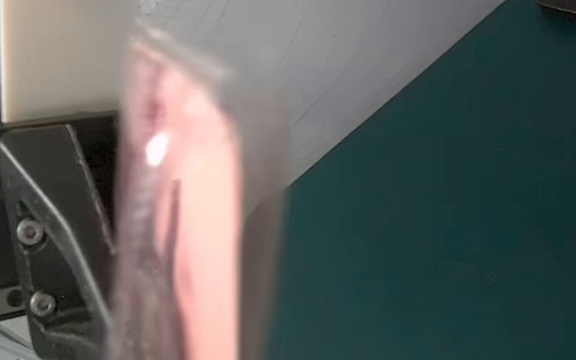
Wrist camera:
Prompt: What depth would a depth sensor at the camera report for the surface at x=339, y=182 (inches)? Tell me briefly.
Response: Roughly 26.7 inches.

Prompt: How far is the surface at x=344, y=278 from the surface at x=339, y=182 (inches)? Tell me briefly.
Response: About 6.0 inches, straight-line.

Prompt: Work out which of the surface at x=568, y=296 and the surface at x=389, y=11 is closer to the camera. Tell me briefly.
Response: The surface at x=568, y=296.

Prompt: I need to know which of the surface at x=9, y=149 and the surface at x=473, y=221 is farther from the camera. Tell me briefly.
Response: The farther one is the surface at x=473, y=221.

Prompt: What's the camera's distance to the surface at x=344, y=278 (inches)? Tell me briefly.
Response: It's about 22.1 inches away.

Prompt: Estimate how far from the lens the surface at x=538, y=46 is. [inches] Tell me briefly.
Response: 25.3 inches from the camera.

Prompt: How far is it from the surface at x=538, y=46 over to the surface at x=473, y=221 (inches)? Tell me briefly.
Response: They're about 9.1 inches apart.

